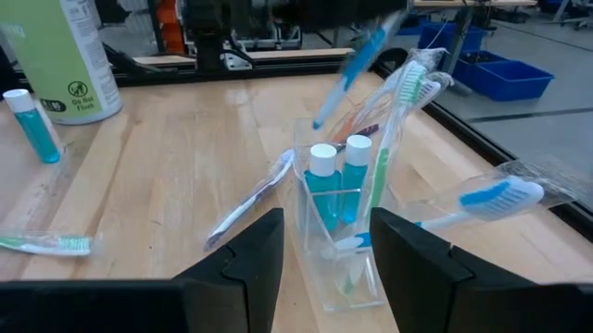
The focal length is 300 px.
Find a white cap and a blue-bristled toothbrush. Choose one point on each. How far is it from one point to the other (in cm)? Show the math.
White cap: pixel (321, 161), depth ≈ 24.1 cm
Blue-bristled toothbrush: pixel (387, 28), depth ≈ 23.2 cm
Gap across the image ≈ 11.5 cm
Depth gap = 24.1 - 23.2 = 0.9 cm
Total distance = sqrt(gap across the image^2 + depth gap^2) = sqrt(11.5^2 + 0.9^2) = 11.5 cm
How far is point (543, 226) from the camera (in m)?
0.319
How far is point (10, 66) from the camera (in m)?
0.523
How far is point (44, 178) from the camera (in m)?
0.358
